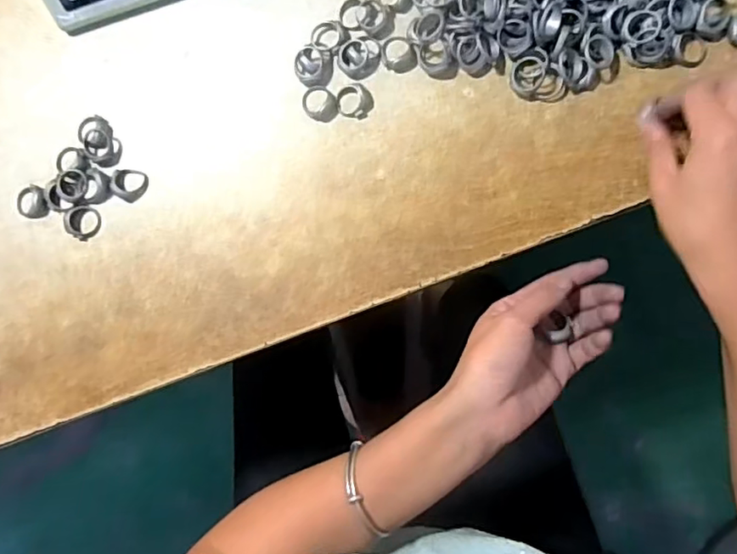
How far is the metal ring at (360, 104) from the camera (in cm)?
40.2
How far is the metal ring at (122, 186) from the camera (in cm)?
41.8
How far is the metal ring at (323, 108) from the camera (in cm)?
40.6
